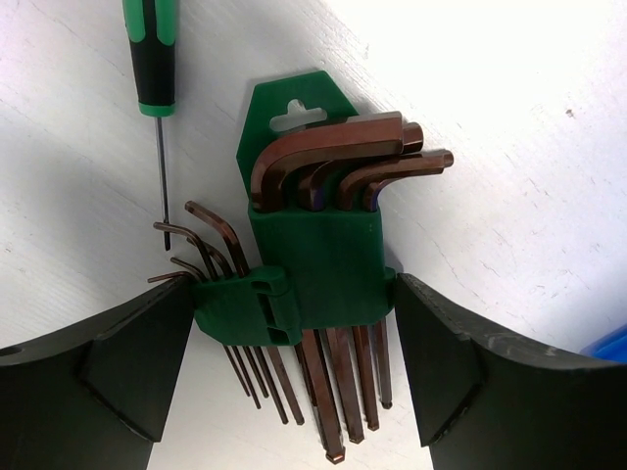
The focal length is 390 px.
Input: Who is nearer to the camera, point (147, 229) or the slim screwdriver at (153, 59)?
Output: The slim screwdriver at (153, 59) is nearer the lens.
